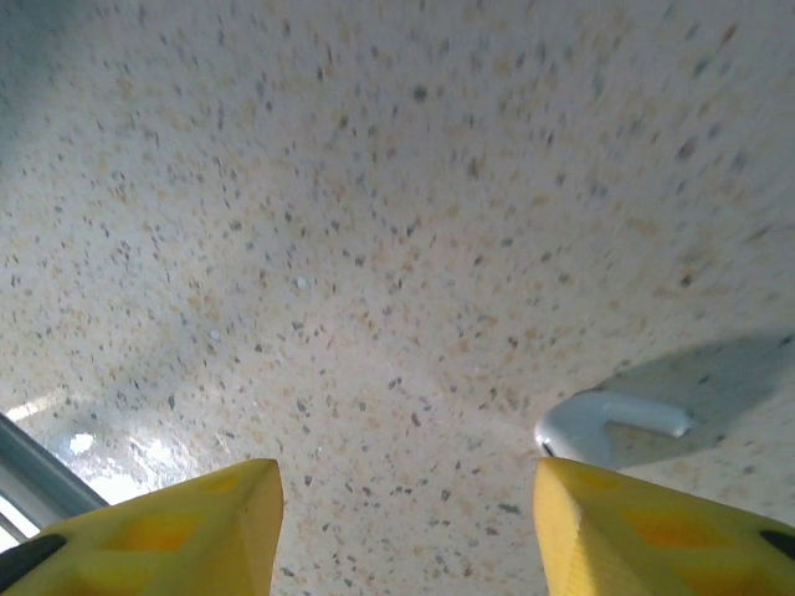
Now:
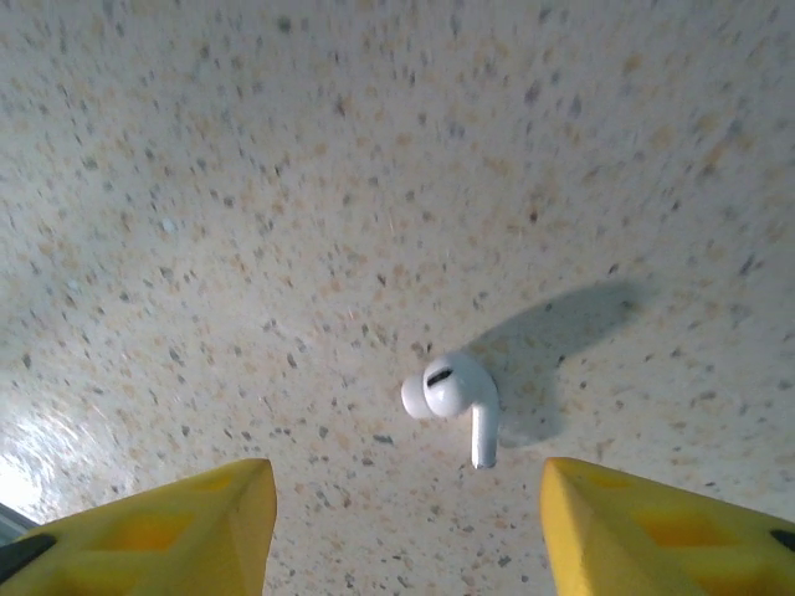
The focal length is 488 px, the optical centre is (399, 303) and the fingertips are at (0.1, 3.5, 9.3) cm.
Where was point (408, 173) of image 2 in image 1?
[544, 234]
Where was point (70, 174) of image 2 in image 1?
[218, 235]
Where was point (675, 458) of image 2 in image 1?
out of view
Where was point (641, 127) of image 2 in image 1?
out of view
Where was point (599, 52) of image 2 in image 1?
[768, 103]
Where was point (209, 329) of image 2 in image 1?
[335, 383]
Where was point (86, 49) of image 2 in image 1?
[239, 125]
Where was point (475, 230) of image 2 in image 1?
[617, 294]
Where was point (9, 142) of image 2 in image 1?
[170, 208]
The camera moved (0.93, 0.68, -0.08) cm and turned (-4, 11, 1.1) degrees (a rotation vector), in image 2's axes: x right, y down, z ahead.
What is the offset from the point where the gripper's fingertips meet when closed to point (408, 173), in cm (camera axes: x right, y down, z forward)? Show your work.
In image 1: (544, 234)
Lens distortion: small
With the camera's turn undone = (544, 234) rotated by (4, -11, -1.1) degrees = (446, 200)
Shift in x = 446 - 408 = 38 px
Pixels from centre = 446 - 399 = 47 px
Depth = (focal length * move right - pixels from centre * move ahead) / shift = (488 * 0.93 - 47 * (-0.08)) / 38 = (453.84 - (-3.76)) / 38 = 457.6 / 38 = 12.0 cm
Right of the camera = (x - centre x) * depth / focal length = (408 - 399) * 12.0 / 488 = 0.2 cm
Down from the camera = (y - centre y) * depth / focal length = (173 - 303) * 12.0 / 488 = -3.2 cm
From the fingertips = (right, down, depth) - fingertips = (0.2, -3.2, 12.0) - (0.1, 3.5, 9.3) = (0.1, -6.7, 2.7) cm
Between the fingers? no
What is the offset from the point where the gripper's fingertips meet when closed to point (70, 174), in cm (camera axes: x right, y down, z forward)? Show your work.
In image 1: (218, 235)
Lens distortion: small, but there's too little parallax to triangulate reliably
Depth by eye ≈ 14.2 cm
Right of the camera = (x - centre x) * depth / focal length = (70 - 399) * 14.2 / 488 = -9.6 cm
Down from the camera = (y - centre y) * depth / focal length = (174 - 303) * 14.2 / 488 = -3.8 cm
From the fingertips = (right, down, depth) - fingertips = (-9.6, -3.8, 14.2) - (0.1, 3.5, 9.3) = (-9.7, -7.3, 4.9) cm
Between the fingers? no
